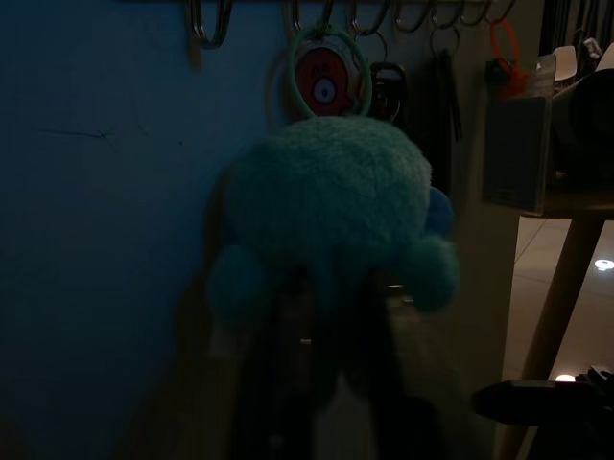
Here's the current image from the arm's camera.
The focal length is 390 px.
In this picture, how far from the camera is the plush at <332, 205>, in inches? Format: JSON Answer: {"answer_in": 4.1}
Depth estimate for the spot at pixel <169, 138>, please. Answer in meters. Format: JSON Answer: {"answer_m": 0.134}
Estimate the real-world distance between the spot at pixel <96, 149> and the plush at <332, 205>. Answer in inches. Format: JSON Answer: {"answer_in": 3.0}
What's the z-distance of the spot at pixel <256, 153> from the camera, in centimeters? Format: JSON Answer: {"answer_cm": 11.6}
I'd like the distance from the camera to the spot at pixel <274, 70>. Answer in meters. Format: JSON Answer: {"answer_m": 0.165}
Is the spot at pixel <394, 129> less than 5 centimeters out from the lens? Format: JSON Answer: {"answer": false}
